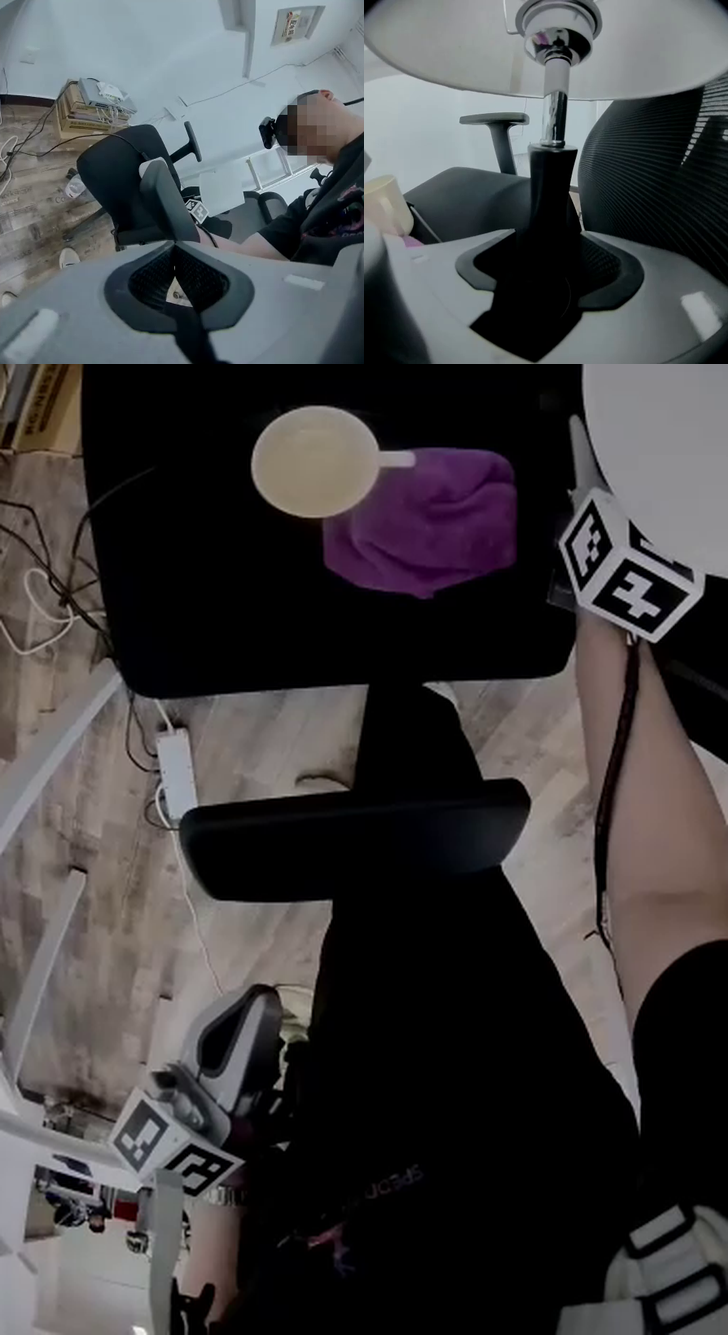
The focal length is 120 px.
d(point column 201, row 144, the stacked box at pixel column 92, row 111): 117.1 cm
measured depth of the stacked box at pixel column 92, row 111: 57.0 cm
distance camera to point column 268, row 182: 128.7 cm
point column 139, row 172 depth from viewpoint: 43.6 cm
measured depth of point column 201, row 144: 145.9 cm
